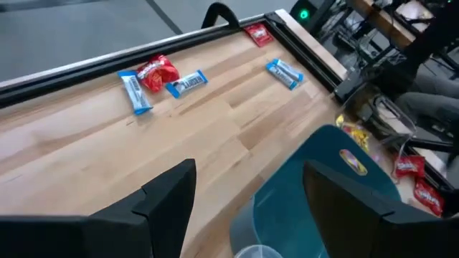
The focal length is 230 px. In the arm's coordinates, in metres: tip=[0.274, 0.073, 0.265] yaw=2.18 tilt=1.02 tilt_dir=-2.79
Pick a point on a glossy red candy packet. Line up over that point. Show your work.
Glossy red candy packet: at (156, 72)
Spot straight below the gripper: (160, 253)
Error right in the picture ~ -0.068 m
Error up in the picture ~ 0.307 m
Picture right, in the arm's axes = (cos(yaw), sin(yaw)) = (cos(2.18), sin(2.18)) = (-0.572, 0.820)
Picture up, in the arm's axes = (-sin(yaw), cos(yaw)) = (-0.820, -0.572)
Move = error right * picture right + error up * picture up = -0.068 * (-0.572, 0.820) + 0.307 * (-0.820, -0.572) = (-0.213, -0.231) m
New position = tip + move = (0.274, 0.073) + (-0.213, -0.231) = (0.061, -0.158) m
Length of the move = sqrt((-0.213)**2 + (-0.231)**2) = 0.314 m
Lined up before moving (within 0.02 m)? 0.314 >= 0.02, so no
